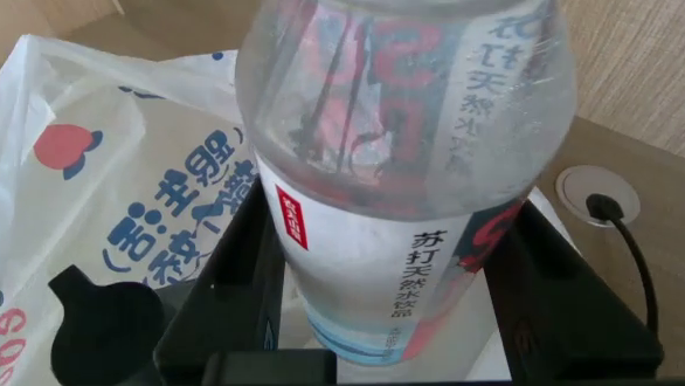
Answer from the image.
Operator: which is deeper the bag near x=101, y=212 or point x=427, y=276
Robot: the bag near x=101, y=212
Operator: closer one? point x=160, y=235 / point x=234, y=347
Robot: point x=234, y=347
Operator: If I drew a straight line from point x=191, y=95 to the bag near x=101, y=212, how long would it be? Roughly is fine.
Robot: 3 in
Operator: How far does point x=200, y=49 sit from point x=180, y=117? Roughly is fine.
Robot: 13 in
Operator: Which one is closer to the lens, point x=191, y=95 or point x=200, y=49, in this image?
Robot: point x=191, y=95
